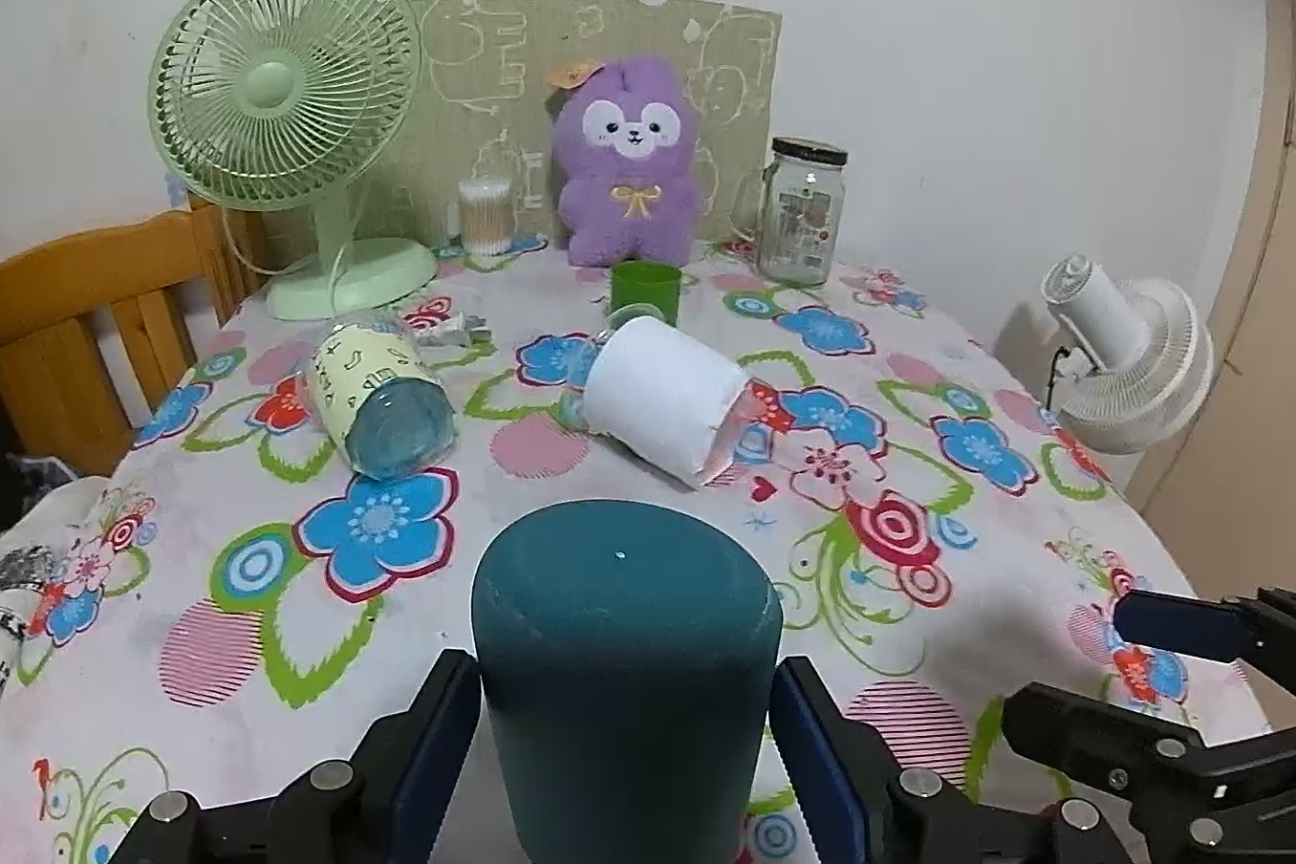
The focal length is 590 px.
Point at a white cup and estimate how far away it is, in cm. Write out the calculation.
Pixel: (671, 412)
Opposite edges: (639, 457), (702, 342)
Apparent size = √((702 - 639)² + (457 - 342)²) = 131 px
Physical size ≈ 6.4 cm
Distance = focal length · physical size / apparent size = 590 · 6.4 / 131 = 28.8 cm
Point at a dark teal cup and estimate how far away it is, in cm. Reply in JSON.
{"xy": [625, 703], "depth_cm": 9.1}
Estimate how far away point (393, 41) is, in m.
0.295
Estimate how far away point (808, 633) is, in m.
0.233
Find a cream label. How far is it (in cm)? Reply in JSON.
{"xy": [363, 365], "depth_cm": 25.9}
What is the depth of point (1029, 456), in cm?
34.0
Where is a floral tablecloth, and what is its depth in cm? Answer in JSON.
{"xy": [805, 608], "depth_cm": 24.2}
